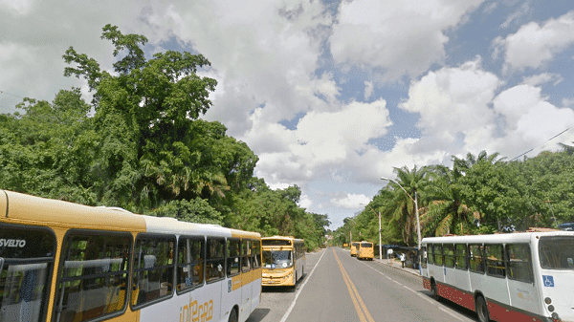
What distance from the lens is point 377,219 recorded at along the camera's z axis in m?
63.9

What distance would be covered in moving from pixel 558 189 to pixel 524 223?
182 inches

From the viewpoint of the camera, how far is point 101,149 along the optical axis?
1920cm

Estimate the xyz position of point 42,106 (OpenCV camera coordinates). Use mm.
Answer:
(-27519, -6139, 37531)

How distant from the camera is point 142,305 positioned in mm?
4379

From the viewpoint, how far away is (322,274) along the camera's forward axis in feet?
87.5

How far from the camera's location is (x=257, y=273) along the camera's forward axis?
11414 mm

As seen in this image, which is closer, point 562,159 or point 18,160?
point 18,160

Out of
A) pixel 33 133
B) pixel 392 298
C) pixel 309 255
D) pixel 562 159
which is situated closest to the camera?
pixel 392 298

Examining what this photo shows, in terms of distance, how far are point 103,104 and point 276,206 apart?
3328cm

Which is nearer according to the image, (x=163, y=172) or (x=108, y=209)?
(x=108, y=209)

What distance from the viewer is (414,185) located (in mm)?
39500

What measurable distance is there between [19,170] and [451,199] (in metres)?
32.7

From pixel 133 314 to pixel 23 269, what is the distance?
69.3 inches

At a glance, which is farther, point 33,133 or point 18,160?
point 33,133

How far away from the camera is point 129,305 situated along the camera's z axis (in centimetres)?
414

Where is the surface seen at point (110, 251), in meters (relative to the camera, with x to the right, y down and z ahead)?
(-2.04, 1.05, 3.86)

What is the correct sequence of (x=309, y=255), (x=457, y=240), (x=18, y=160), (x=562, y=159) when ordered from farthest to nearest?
(x=309, y=255)
(x=562, y=159)
(x=18, y=160)
(x=457, y=240)

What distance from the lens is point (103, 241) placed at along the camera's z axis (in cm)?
377

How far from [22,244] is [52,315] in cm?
77

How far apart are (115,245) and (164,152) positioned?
61.1 ft

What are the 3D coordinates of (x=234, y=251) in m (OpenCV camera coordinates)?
(-1.37, 2.39, 8.77)

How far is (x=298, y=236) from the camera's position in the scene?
65.1 m
